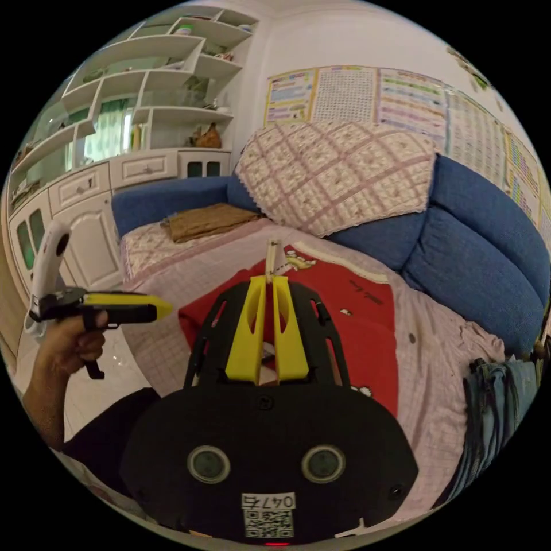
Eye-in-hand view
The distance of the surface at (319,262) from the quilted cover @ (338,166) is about 769 millimeters.
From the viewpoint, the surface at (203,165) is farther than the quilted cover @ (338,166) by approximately 967 millimeters.
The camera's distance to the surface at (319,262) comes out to 979 millimeters.
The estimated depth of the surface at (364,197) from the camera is 939 millimeters.
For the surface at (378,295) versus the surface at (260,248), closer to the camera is the surface at (378,295).
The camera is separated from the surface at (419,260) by 860 millimeters.
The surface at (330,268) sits 935 millimeters from the camera.
